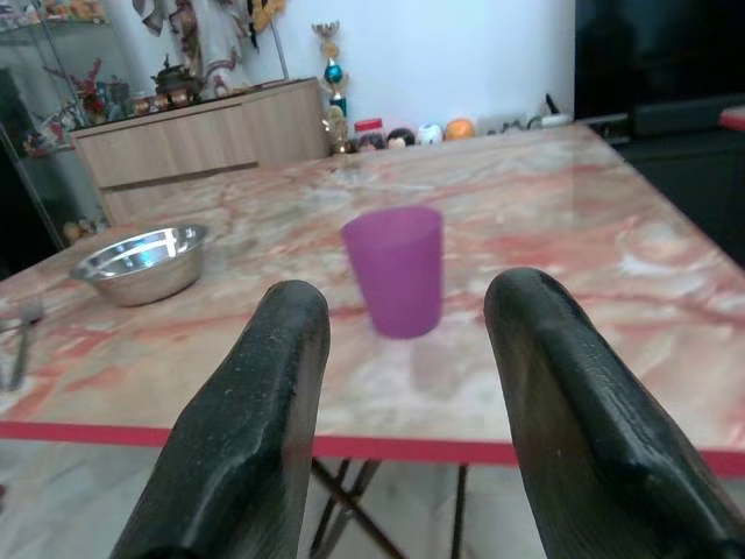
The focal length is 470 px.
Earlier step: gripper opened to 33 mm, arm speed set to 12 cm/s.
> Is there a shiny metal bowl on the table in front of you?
Yes, a shiny metal bowl is on the left side of the table.
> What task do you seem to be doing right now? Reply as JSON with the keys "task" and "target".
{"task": "reaching to grasp", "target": "purple cup"}
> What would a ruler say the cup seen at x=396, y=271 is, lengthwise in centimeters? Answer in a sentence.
Taking its longest dimension, the cup seen at x=396, y=271 measures about 9.9 centimeters.
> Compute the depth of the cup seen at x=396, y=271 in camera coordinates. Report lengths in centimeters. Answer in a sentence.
As far as I can tell, the cup seen at x=396, y=271 is 31.7 centimeters from the camera.
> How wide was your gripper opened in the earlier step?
33 mm
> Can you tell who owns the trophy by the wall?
I can't tell who owns the trophy from this photo.
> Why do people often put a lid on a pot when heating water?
A lid keeps heat in, so the water boils sooner.
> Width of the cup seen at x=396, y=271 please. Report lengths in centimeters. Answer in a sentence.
The breadth of the cup seen at x=396, y=271 is about 6.2 centimeters.
